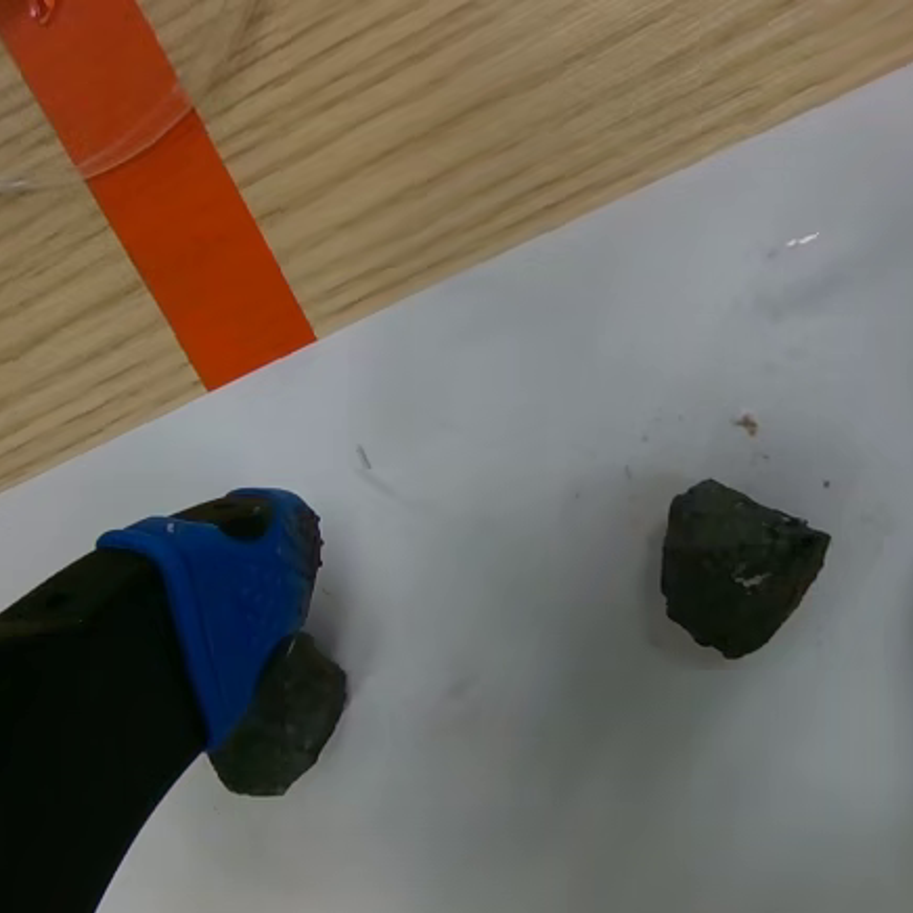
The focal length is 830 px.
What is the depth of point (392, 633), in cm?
14.1
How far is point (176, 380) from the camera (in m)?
0.127
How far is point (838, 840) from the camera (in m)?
0.153
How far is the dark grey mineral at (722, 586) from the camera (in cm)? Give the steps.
Physical span ≈ 2.2 cm
Endpoints: (698, 642), (759, 504)
Span in pixels = sqrt((759 - 698)^2 + (642 - 504)^2) = 151 px
Depth = focal length * physical span / span in pixels = 830 * 2.2 / 151 = 12.1 cm
